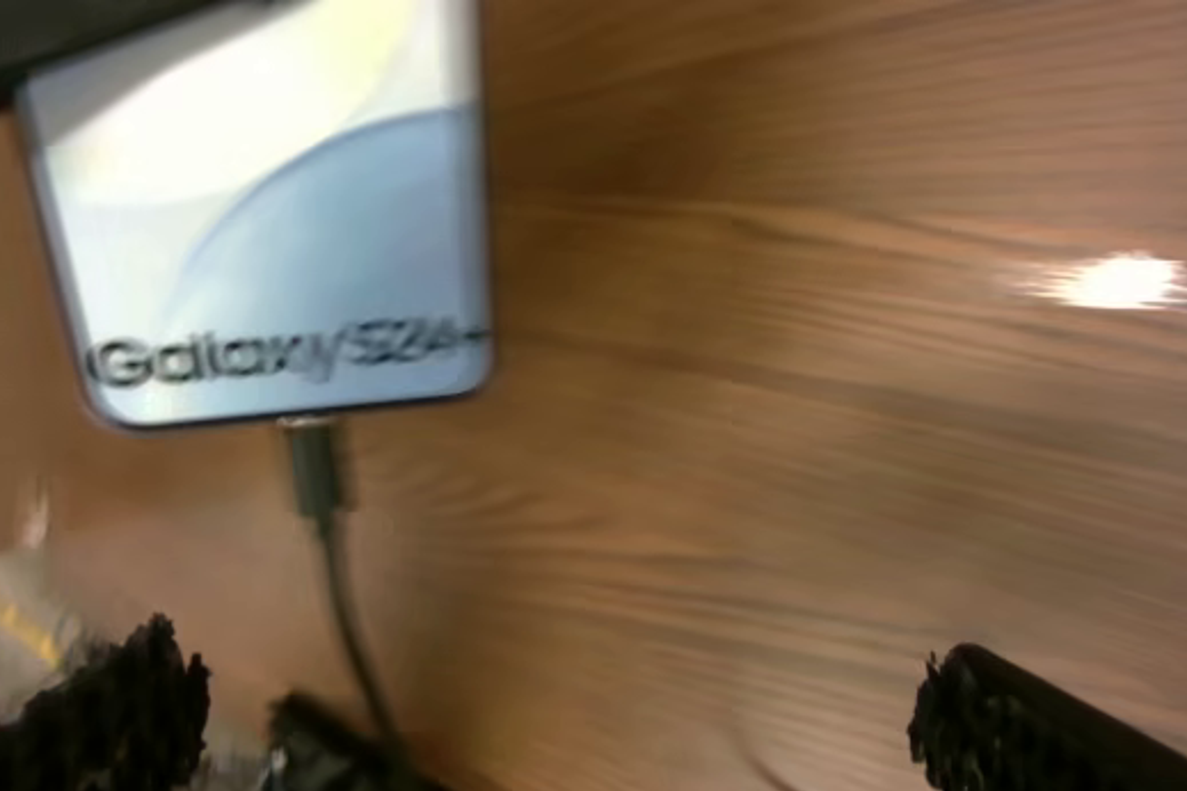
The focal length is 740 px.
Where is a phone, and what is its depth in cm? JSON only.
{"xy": [257, 140], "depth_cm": 13.0}
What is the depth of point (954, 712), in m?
0.09
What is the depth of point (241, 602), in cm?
57.9
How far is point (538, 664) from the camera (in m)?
0.42
